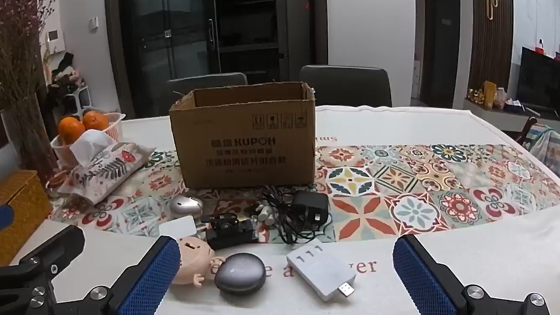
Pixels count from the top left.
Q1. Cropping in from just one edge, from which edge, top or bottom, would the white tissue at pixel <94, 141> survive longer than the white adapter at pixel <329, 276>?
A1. bottom

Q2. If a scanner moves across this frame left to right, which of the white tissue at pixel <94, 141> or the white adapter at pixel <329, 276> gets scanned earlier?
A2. the white tissue

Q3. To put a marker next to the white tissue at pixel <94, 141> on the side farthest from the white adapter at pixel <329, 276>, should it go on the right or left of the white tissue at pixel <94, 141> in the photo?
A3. left

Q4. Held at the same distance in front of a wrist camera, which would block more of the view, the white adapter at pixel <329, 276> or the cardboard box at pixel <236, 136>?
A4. the cardboard box

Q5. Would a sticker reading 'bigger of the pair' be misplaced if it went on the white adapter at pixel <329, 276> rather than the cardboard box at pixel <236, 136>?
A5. yes

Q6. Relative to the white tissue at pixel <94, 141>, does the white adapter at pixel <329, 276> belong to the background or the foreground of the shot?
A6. the foreground

